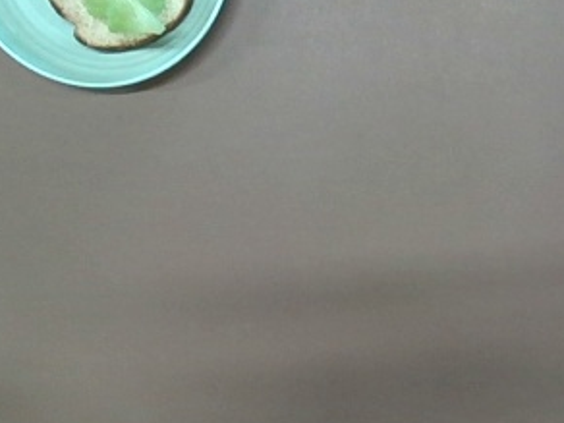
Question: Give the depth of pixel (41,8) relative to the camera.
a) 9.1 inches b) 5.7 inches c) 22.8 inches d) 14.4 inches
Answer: c

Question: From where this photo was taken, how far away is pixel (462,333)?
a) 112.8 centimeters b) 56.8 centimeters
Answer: b

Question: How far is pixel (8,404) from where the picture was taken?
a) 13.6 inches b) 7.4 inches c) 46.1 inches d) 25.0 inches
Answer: d

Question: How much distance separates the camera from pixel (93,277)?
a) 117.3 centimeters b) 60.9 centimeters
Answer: b

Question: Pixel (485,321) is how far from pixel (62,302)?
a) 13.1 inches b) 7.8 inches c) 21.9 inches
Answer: a

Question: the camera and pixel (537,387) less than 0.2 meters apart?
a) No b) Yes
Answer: a

